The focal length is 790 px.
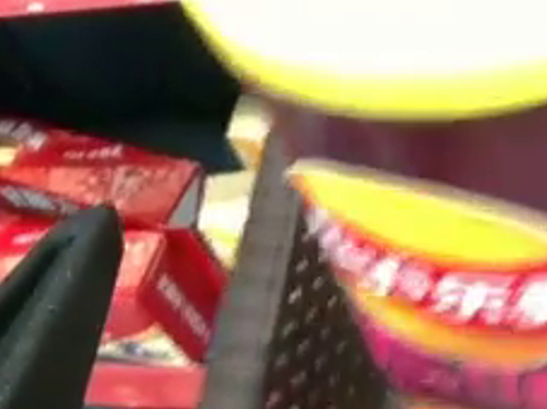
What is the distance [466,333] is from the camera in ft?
0.412

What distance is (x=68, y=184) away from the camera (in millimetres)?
646

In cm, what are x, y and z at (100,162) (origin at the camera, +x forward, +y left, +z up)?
(64.6, 13.3, 3.2)

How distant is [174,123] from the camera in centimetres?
70.7

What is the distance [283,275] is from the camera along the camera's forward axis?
24.7cm

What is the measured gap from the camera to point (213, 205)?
597mm

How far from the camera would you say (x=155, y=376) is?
68.9 centimetres

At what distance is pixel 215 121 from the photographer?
69.4cm

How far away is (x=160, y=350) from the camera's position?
64.0cm

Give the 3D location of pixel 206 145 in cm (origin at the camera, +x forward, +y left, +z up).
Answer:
(68.3, 5.4, 4.9)

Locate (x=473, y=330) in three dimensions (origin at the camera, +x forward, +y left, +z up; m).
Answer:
(0.124, -0.032, -0.020)

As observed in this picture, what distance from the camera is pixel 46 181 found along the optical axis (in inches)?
25.75

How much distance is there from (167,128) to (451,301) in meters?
0.604
